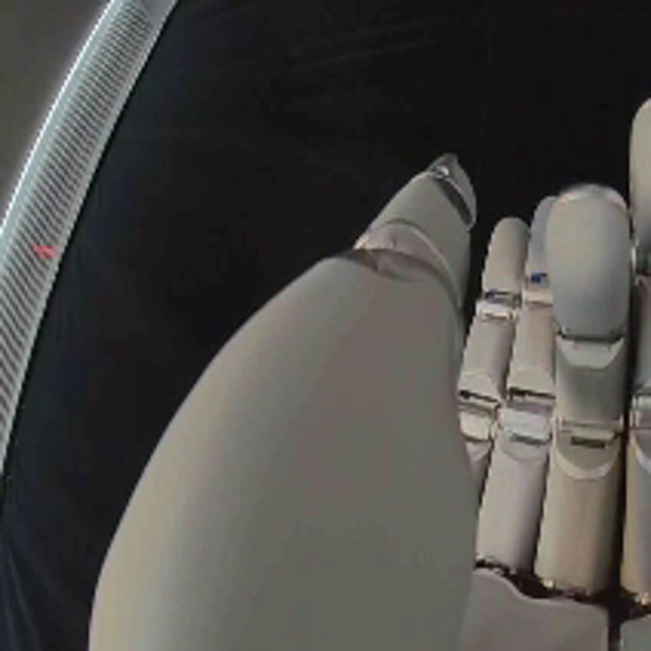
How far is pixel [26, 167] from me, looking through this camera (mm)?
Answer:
Roughly 1197mm.
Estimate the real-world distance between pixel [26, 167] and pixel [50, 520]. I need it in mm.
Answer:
Roughly 910mm.
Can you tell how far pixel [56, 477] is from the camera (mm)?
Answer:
Roughly 990mm.
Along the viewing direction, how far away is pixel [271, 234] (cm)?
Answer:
Roughly 87.9cm.
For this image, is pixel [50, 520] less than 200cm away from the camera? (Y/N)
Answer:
Y.
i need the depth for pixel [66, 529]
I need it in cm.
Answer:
Roughly 92.4cm.
